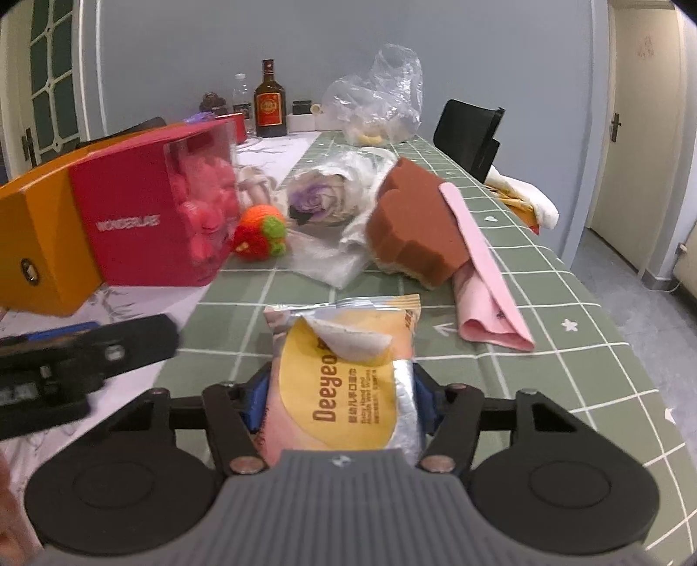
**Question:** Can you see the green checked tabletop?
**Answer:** Yes.

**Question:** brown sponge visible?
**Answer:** Yes.

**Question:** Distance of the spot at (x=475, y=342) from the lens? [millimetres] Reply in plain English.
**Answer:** Close to 184 millimetres.

